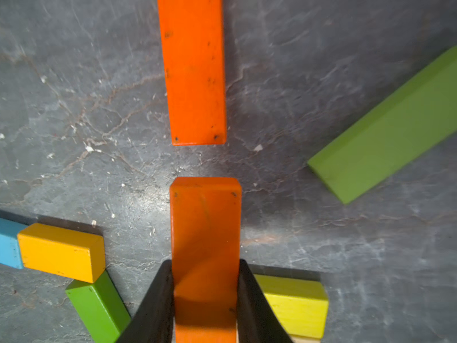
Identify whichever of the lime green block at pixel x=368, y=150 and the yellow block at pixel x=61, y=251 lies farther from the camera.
yellow block
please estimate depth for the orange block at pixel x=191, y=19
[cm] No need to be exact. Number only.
9
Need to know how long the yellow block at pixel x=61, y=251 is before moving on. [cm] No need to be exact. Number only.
6
